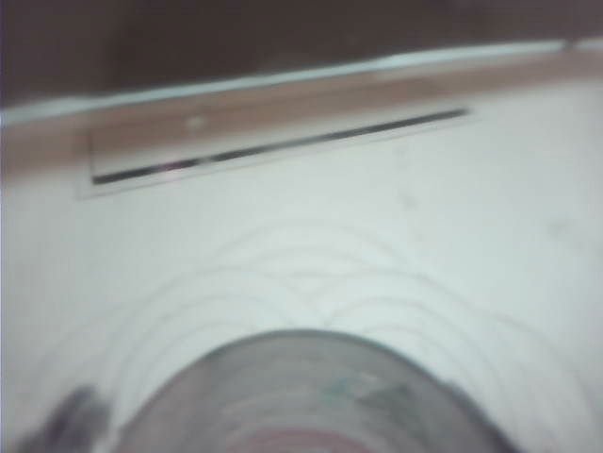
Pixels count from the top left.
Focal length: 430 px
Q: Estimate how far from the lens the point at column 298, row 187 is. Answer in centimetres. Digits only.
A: 34.2
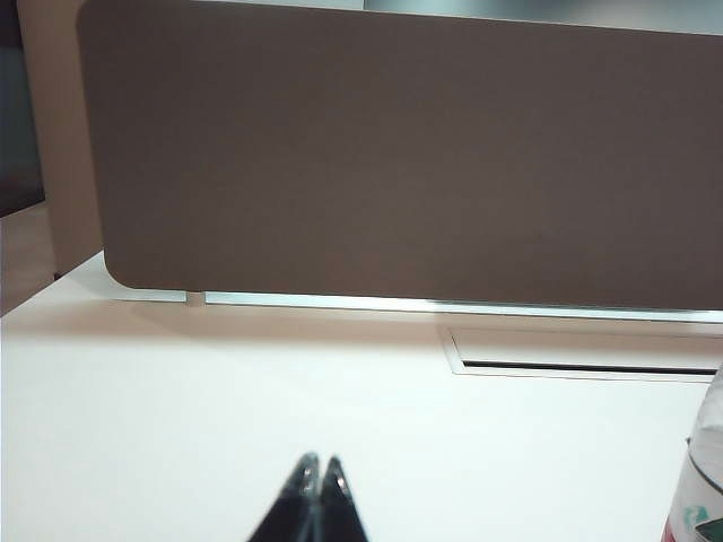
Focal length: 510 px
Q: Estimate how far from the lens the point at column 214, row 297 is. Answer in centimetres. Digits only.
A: 66.0
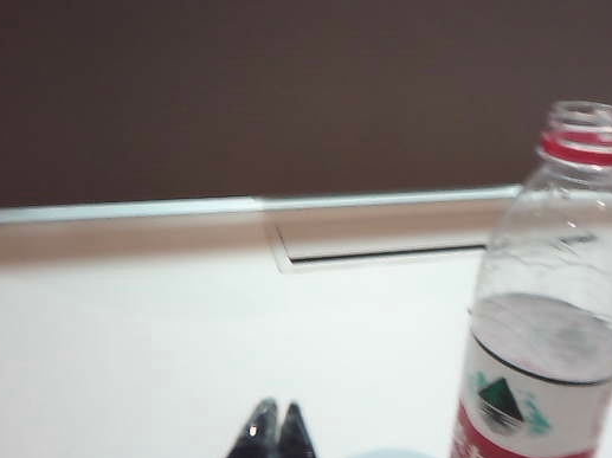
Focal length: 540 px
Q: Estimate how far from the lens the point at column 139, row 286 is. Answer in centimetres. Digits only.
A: 49.9
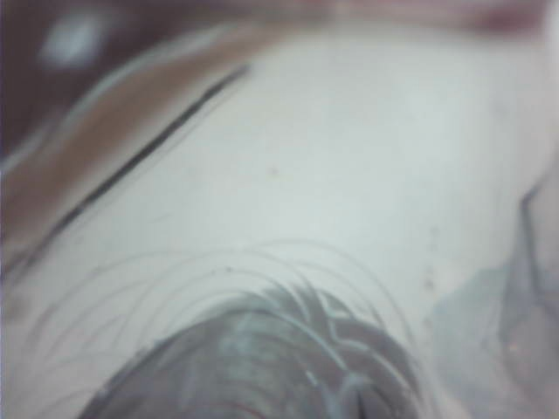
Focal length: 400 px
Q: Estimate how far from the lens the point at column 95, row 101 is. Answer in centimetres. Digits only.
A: 42.8
